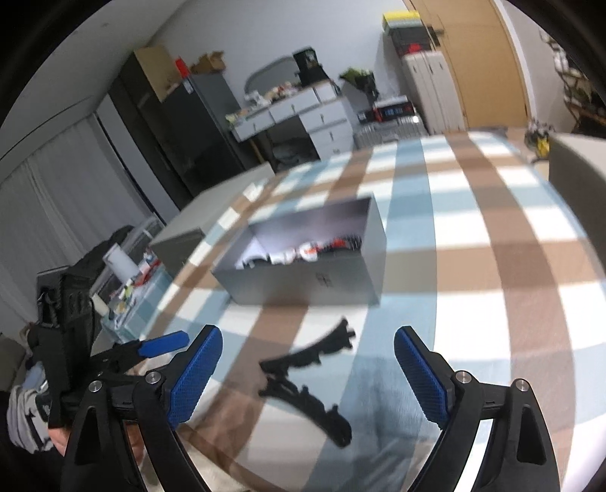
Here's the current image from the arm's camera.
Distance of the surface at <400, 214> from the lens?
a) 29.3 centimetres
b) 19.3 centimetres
a)
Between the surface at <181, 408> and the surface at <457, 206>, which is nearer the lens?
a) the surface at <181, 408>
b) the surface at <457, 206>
a)
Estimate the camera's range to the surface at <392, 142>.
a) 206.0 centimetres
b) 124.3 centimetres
b)
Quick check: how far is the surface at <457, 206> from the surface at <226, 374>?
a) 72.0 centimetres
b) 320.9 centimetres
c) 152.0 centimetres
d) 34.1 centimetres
d)
